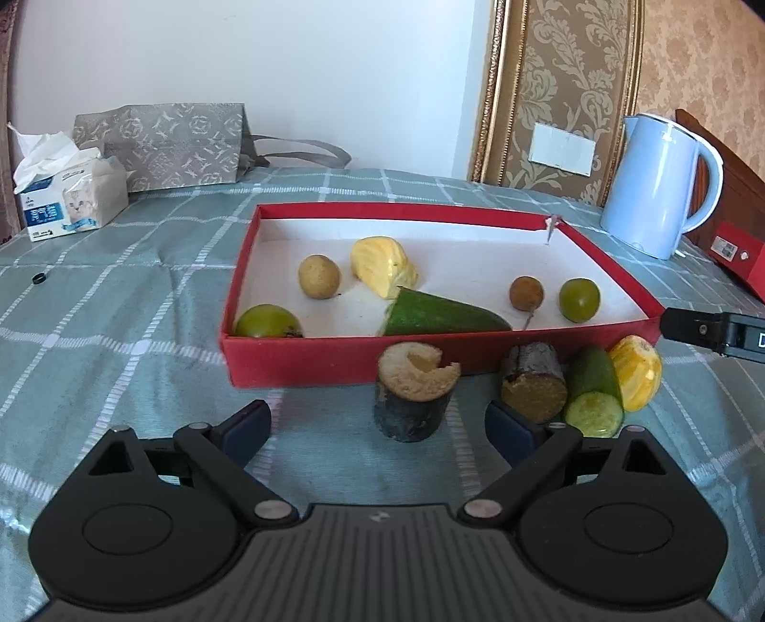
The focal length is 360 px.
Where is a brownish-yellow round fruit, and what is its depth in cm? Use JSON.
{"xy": [317, 271], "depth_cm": 22.5}
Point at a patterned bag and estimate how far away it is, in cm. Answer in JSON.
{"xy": [171, 145], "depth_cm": 39.9}
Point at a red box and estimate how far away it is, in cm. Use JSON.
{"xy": [309, 361], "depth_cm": 16.4}
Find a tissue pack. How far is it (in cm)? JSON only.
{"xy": [86, 195], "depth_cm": 29.2}
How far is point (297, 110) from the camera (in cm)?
65.9
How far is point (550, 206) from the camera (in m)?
0.57
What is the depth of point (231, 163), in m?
0.43
